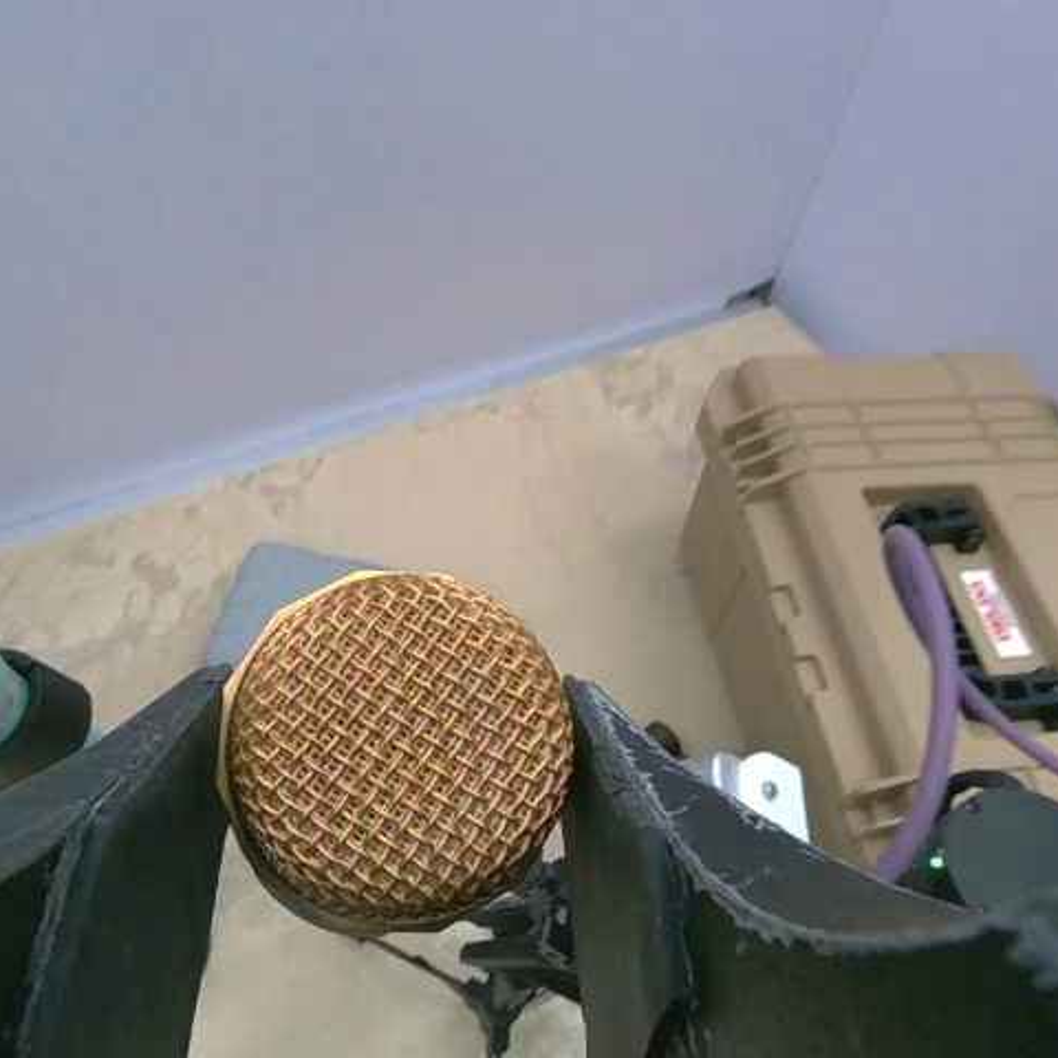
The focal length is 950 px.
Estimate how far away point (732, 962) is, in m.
0.062
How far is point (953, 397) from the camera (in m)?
0.636
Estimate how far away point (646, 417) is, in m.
0.914
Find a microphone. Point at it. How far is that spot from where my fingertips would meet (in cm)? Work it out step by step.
Where the fingertips would meet: at (400, 693), depth ≈ 14.8 cm
Microphone: at (400, 750), depth ≈ 12.0 cm
Forward = object depth − fingertip depth = 12.0 − 14.8 = -2.8 cm
Right of the fingertips ≈ 0.1 cm
Down from the fingertips ≈ 0.3 cm
Total distance = √(forward² + right² + down²) = √((-2.8)² + 0.1² + 0.3²) = 2.8 cm
